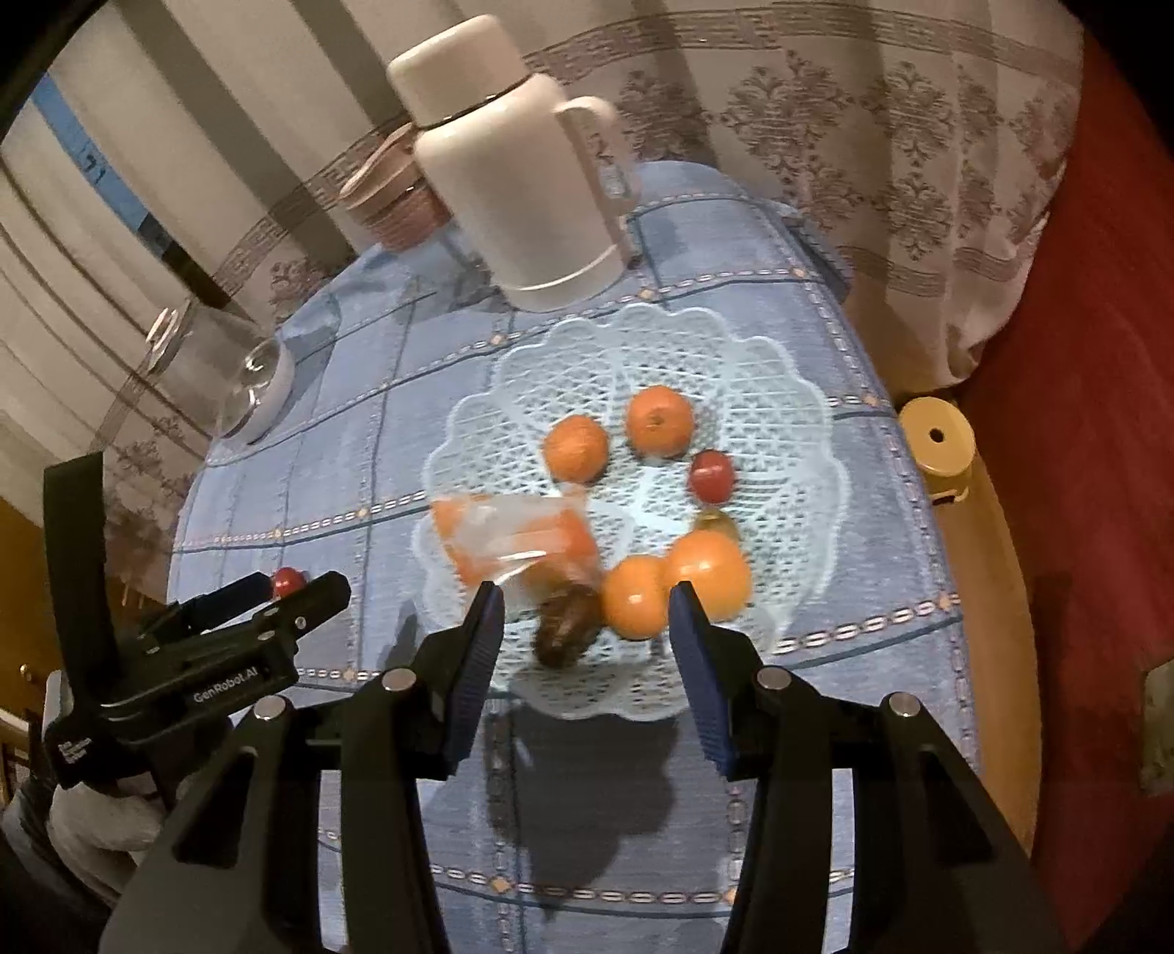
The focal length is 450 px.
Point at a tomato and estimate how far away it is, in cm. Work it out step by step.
Pixel: (711, 475)
Edges: (705, 503), (718, 450)
Size in the image = sqrt((718 - 705)^2 + (503 - 450)^2) = 55 px
Actual size: about 2.8 cm
Distance = focal length * actual size / size in the image = 450 * 2.8 / 55 = 22.9 cm
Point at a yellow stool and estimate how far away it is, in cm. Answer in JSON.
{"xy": [939, 435], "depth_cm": 72.8}
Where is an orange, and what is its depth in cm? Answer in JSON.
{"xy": [703, 558], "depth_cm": 18.1}
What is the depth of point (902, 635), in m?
0.173
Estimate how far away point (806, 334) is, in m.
0.269
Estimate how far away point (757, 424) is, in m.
0.228
